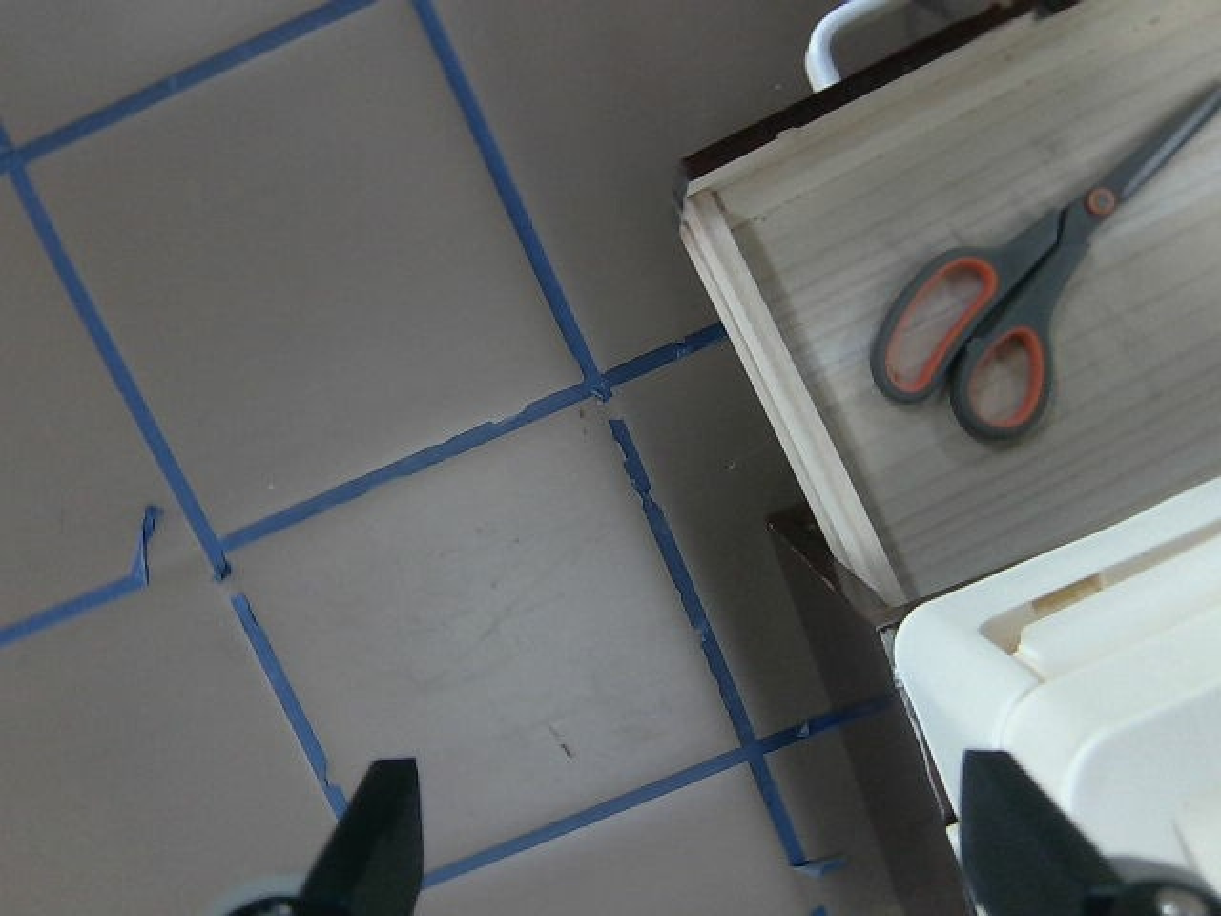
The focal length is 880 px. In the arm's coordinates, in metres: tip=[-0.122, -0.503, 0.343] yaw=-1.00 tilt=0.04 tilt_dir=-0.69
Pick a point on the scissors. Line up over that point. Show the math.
Scissors: at (994, 323)
Where the gripper would land: (622, 500)
Error right in the image ≈ 0.165 m
Error up in the image ≈ 0.092 m
Image right, in the arm's axes = (cos(yaw), sin(yaw)) = (cos(-1.00), sin(-1.00)) = (0.540, -0.841)
Image up, in the arm's axes = (-sin(yaw), cos(yaw)) = (0.841, 0.540)
Move = error right * image right + error up * image up = 0.165 * (0.540, -0.841) + 0.092 * (0.841, 0.540) = (0.166, -0.089) m
Goal = tip + move = (-0.122, -0.503) + (0.166, -0.089) = (0.044, -0.592) m
Distance to move = sqrt(0.166^2 + (-0.089)^2) = 0.188 m
Already lined up (within 0.02 m)? 0.188 >= 0.02, so no
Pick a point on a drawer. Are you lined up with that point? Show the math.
Drawer: at (765, 363)
Where the gripper would land: (622, 500)
Error right in the image ≈ 0.061 m
Error up in the image ≈ 0.076 m
Image right, in the arm's axes = (cos(yaw), sin(yaw)) = (cos(-1.00), sin(-1.00)) = (0.540, -0.841)
Image up, in the arm's axes = (-sin(yaw), cos(yaw)) = (0.841, 0.540)
Move = error right * image right + error up * image up = 0.061 * (0.540, -0.841) + 0.076 * (0.841, 0.540) = (0.097, -0.010) m
Goal = tip + move = (-0.122, -0.503) + (0.097, -0.010) = (-0.025, -0.513) m
Distance to move = sqrt(0.097^2 + (-0.010)^2) = 0.098 m
Lined up (within 0.02 m)? 0.098 >= 0.02, so no
